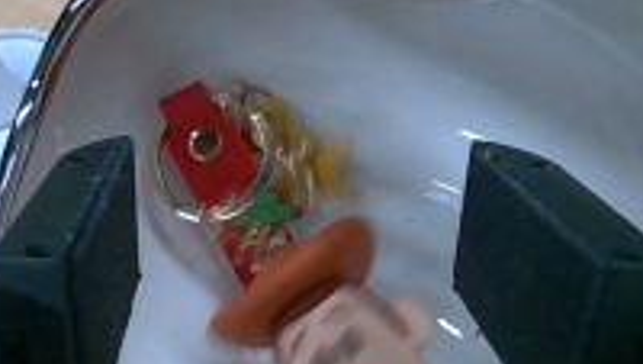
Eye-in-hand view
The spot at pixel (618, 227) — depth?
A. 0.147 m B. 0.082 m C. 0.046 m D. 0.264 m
B
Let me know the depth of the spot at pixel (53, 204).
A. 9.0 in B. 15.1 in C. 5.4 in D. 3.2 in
D
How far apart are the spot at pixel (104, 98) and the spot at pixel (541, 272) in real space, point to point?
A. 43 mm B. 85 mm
B
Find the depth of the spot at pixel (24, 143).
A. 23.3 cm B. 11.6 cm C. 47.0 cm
B
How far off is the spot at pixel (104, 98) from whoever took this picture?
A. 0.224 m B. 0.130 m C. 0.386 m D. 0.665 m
B
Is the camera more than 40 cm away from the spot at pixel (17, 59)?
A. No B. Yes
A
